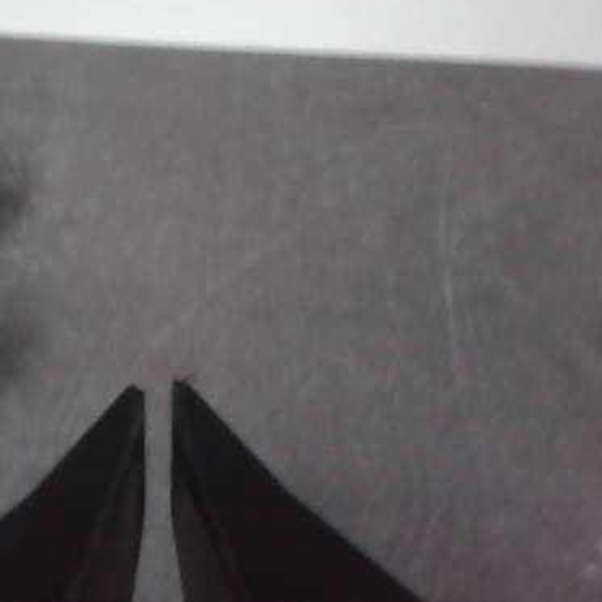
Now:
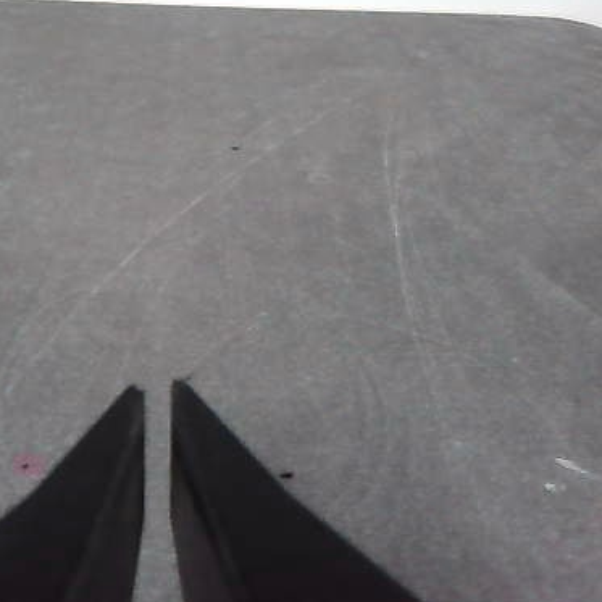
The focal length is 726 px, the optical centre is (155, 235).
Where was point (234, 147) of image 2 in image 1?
[291, 202]
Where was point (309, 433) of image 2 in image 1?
[355, 503]
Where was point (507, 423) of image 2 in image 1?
[551, 503]
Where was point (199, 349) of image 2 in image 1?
[252, 411]
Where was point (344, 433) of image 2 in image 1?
[390, 505]
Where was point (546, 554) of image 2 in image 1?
out of view
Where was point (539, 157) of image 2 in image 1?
[598, 222]
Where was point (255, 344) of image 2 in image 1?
[307, 409]
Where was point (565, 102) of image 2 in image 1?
out of view
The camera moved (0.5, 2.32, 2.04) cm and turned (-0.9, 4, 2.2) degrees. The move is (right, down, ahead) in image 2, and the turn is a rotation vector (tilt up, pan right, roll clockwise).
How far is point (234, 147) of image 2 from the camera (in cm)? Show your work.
Match in image 1: (291, 202)
Lens distortion: small
With the camera's turn undone = (291, 202) rotated by (0.9, -4, -2.2) degrees = (238, 187)
Parallax in y = 187 - 147 = 40 px
Pixels from centre = 187 - 235 = -48 px
Depth = (focal length * move down - pixels from centre * move ahead) / parallax = (726 * 2.32 - (-48) * 2.04) / 40 = (1684.32 - (-97.92)) / 40 = 1782.24 / 40 = 44.6 cm
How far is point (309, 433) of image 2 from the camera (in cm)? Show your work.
Match in image 1: (355, 503)
Lens distortion: small
With the camera's turn undone = (355, 503) rotated by (0.9, -4, -2.2) degrees = (310, 479)
Parallax in y = 479 - 433 = 46 px
Pixels from centre = 479 - 235 = 244 px
Depth = (focal length * move down - pixels from centre * move ahead) / parallax = (726 * 2.32 - 244 * 2.04) / 46 = (1684.32 - 497.76) / 46 = 1186.56 / 46 = 25.8 cm
